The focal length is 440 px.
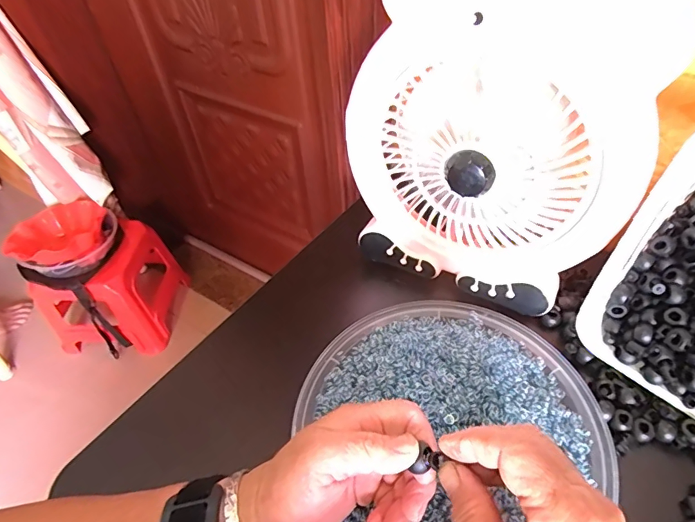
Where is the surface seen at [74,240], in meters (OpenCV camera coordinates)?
(-0.677, -0.052, 1.121)

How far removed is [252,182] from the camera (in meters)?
1.19

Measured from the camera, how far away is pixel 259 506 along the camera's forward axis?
0.798 feet

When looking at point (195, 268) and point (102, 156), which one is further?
point (195, 268)

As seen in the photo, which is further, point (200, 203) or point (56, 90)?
point (200, 203)

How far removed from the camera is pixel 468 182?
0.35 metres

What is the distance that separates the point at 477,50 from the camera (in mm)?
355

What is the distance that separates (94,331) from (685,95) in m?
1.42

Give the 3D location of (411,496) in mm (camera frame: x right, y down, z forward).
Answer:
(39, 140, 259)

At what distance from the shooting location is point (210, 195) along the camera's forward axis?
1349 millimetres

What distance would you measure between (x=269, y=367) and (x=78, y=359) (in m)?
1.17

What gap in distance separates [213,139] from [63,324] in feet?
2.41

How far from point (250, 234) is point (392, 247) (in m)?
1.10

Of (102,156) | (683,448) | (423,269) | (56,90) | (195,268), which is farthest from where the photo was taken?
(195,268)

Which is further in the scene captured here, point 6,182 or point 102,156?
point 6,182

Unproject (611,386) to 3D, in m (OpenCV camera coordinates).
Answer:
(0.220, 0.104, 0.355)

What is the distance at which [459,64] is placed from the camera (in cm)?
36.1

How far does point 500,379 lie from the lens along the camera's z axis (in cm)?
35.1

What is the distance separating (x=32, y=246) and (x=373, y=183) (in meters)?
1.11

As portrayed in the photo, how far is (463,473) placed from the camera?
0.23m

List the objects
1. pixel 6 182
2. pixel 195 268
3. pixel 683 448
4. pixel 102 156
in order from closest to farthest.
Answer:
pixel 683 448, pixel 102 156, pixel 195 268, pixel 6 182

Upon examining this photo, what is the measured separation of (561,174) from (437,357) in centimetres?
17.2

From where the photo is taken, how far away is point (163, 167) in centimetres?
134.1
